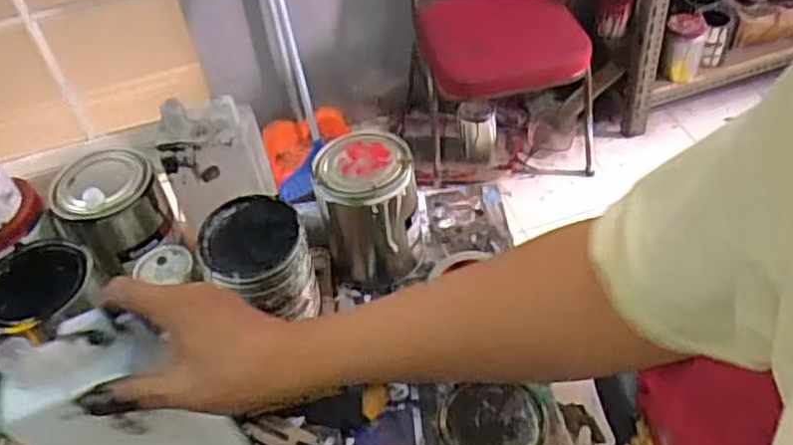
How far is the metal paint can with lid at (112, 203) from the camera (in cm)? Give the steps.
Edge pixels: (78, 158), (147, 250)
Physical span ≈ 12.5 cm
Span in pixels = √((147 − 78)² + (250 − 158)²) = 115 px
Focal length ≈ 720 px
Depth = focal length × physical span / span in pixels = 720 × 12.5 / 115 = 78.3 cm
